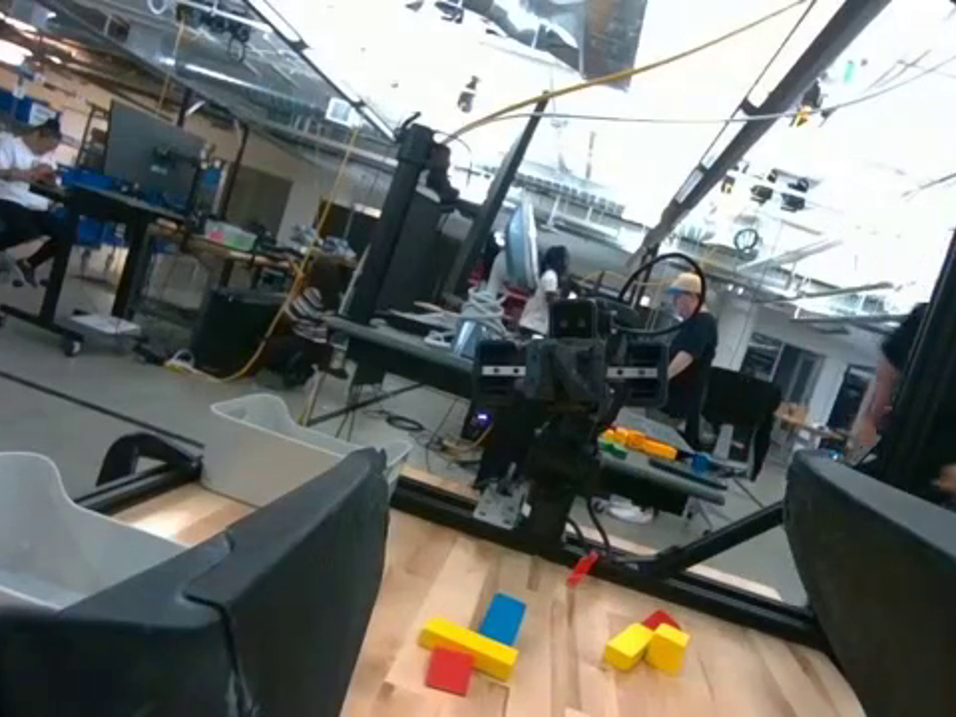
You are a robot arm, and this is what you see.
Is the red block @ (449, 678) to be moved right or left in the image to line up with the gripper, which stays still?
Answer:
Right
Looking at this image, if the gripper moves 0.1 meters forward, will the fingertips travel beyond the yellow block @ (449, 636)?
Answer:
No
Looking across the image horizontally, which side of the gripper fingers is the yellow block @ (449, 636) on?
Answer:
Left
